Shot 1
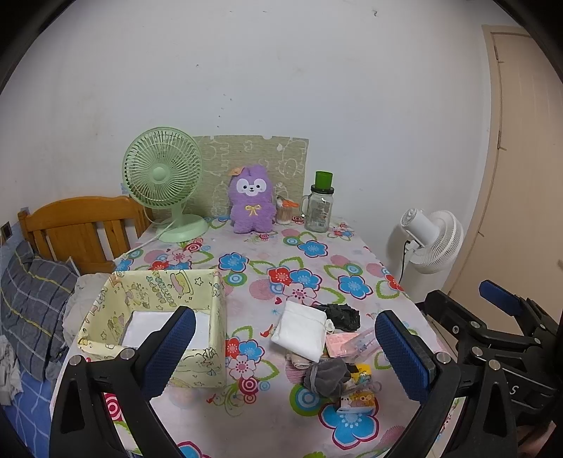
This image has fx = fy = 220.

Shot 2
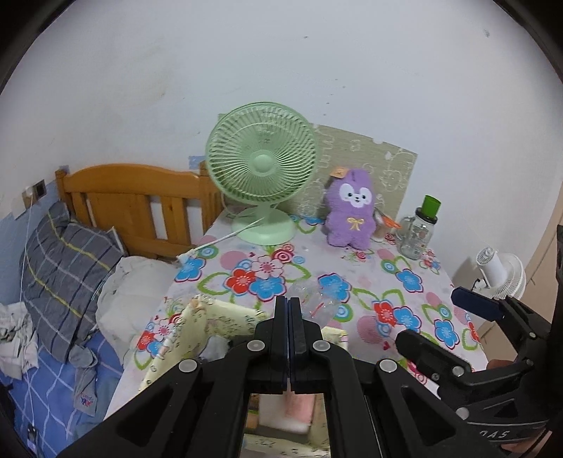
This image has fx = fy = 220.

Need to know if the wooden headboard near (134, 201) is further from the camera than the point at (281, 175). yep
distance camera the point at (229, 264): 455 millimetres
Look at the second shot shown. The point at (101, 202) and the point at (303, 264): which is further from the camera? the point at (101, 202)
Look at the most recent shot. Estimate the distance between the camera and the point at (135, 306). 396 millimetres
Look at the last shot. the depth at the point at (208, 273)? 423 millimetres
